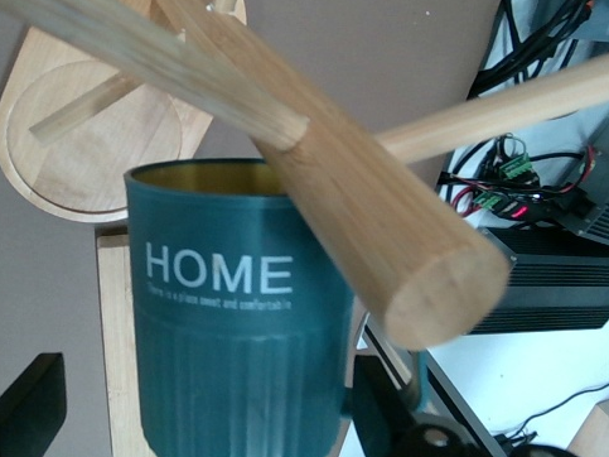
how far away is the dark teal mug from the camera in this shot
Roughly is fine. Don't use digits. Fourteen centimetres
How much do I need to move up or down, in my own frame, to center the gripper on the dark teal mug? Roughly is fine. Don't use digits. Up: three centimetres
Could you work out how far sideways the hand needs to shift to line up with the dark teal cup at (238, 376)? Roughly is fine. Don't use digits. Right: one centimetre
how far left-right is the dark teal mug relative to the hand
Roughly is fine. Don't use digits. Right: one centimetre
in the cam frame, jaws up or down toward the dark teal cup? Up
